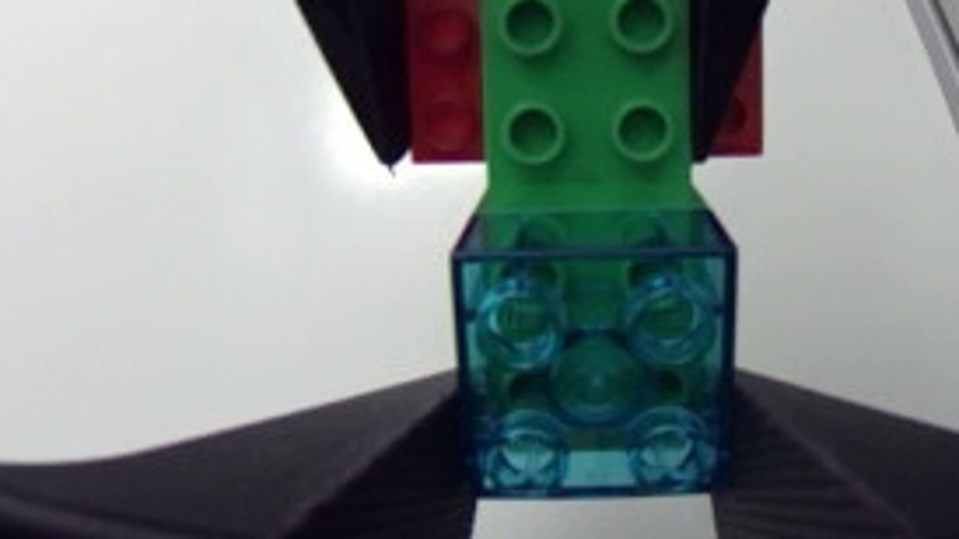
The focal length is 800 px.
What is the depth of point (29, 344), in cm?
25.4
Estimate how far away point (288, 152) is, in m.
0.290
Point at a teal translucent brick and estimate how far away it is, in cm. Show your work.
Position in the image: (593, 285)
Edges: (593, 211), (593, 491)
Span in the image = 491 − 211 = 280 px
Physical span ≈ 3.4 cm
Depth = focal length × physical span / span in the image = 800 × 3.4 / 280 = 9.7 cm
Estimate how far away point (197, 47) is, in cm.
31.4
